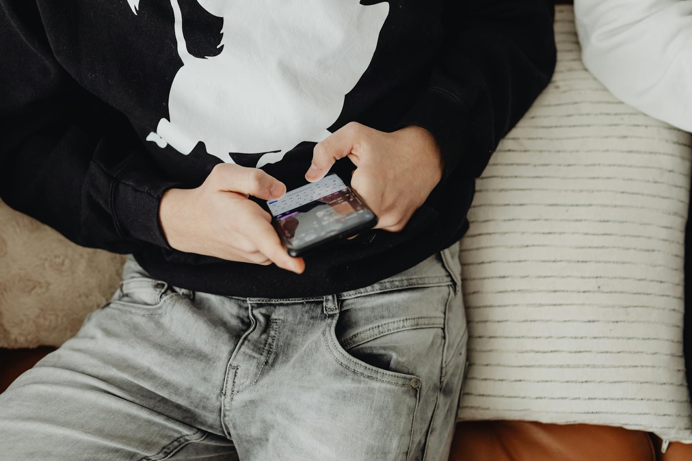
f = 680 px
farthest of the smartphone and the hoodie cuff at x=441, y=124 - The hoodie cuff
camera range to point x=597, y=372 - 24.4 in
the jean pocket at x=392, y=334 depth (from camera) - 22.8 in
